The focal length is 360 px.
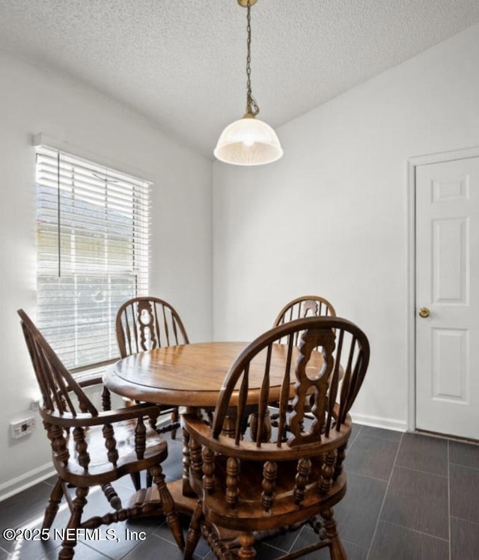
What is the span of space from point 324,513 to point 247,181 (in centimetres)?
286

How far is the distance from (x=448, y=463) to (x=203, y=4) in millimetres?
3028

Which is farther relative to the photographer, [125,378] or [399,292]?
[399,292]

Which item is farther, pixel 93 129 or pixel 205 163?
pixel 205 163

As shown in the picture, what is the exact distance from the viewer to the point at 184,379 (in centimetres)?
143

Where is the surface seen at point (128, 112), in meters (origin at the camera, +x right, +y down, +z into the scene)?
(-0.84, -1.26, 2.70)

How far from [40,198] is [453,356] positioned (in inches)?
116

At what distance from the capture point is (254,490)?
1.15 m

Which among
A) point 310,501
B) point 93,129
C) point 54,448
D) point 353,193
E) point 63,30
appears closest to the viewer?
point 310,501

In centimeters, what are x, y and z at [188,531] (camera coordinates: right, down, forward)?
(-22, 107, 153)

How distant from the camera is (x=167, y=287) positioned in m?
3.08

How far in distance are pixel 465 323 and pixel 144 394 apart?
2316 millimetres

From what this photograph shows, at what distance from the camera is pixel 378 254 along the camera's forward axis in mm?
2830

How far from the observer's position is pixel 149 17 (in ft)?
6.44

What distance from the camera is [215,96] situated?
275 centimetres

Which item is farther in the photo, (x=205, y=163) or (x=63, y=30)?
(x=205, y=163)

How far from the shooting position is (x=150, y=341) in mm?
2533

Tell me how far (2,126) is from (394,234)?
2.65 m

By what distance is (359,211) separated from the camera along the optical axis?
2.91m

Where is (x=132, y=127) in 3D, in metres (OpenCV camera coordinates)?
(-0.81, -1.16, 2.74)

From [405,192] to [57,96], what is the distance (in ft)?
8.09

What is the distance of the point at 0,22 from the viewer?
1.79 meters

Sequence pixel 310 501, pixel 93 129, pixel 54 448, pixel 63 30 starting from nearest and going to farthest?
pixel 310 501, pixel 54 448, pixel 63 30, pixel 93 129
